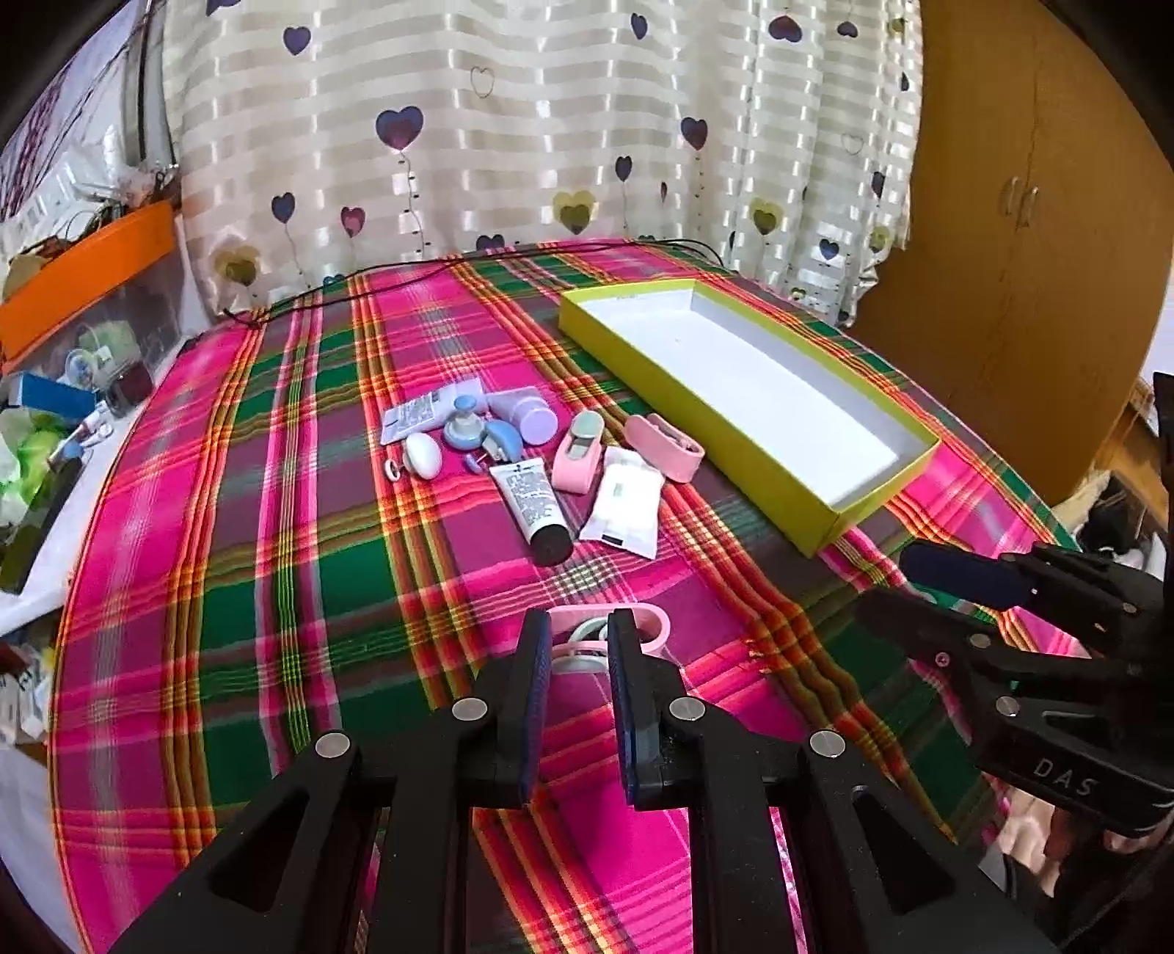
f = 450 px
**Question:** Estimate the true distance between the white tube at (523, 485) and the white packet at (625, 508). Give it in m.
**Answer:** Roughly 0.051 meters in a straight line.

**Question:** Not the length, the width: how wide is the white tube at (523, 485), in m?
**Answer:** Close to 0.022 meters.

